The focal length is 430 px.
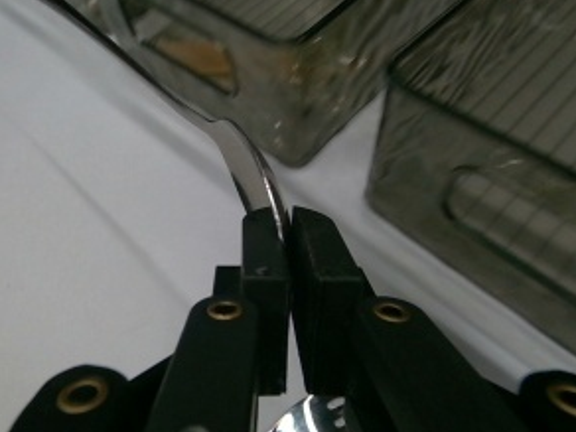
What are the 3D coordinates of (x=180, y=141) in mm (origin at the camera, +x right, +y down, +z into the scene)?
(-59, -41, 230)

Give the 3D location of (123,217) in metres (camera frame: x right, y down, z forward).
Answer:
(-0.083, 0.001, 0.207)

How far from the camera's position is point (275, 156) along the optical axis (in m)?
0.217

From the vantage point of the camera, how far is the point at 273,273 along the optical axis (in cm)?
7.6

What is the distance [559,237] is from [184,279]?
15.9 cm

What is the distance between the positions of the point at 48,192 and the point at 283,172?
12.7 cm

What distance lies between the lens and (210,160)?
22.2 centimetres

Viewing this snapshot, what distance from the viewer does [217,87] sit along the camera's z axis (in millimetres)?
206

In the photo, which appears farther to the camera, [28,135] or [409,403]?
[28,135]

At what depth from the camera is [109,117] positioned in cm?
24.4

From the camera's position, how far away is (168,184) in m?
0.216

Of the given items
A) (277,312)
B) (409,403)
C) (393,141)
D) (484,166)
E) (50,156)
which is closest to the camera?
(409,403)

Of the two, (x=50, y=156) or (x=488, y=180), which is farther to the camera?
(x=50, y=156)

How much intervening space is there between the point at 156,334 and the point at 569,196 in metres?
0.151

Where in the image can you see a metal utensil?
[237, 150]

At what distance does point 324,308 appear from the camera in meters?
0.074

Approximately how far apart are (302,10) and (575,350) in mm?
235

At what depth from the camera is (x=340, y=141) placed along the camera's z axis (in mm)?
224
